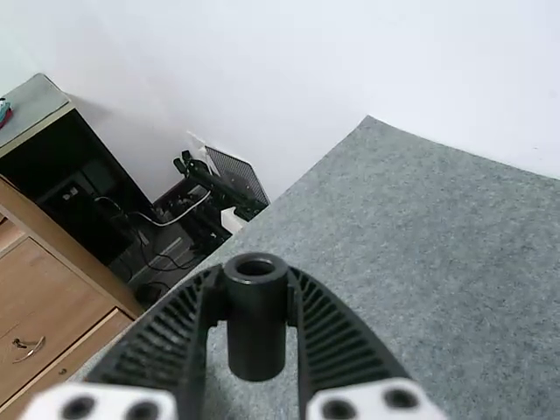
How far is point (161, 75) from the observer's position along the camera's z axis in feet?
3.580

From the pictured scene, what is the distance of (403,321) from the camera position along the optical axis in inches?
15.84

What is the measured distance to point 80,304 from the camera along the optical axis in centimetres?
111.3

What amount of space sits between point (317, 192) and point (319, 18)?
0.751 feet

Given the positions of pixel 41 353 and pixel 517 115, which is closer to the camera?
pixel 517 115

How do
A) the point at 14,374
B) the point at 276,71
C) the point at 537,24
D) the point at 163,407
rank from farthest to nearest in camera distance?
the point at 14,374 → the point at 276,71 → the point at 537,24 → the point at 163,407

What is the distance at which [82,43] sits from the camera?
116.5 centimetres

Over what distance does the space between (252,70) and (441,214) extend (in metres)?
0.439

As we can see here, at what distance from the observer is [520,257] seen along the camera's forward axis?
398 mm

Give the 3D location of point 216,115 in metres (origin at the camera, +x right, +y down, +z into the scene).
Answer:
(-0.148, -0.230, 1.014)

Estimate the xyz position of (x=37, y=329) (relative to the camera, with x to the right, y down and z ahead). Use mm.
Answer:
(-639, 335, 1073)

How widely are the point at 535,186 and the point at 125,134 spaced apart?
1.299 metres

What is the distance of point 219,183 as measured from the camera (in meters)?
1.227

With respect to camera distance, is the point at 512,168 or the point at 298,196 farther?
the point at 298,196

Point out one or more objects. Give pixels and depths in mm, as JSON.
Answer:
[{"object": "dark sleeve", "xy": [256, 328], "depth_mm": 125}]

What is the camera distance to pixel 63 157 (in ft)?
4.303

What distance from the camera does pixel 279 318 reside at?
127mm

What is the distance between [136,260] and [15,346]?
1.854 ft
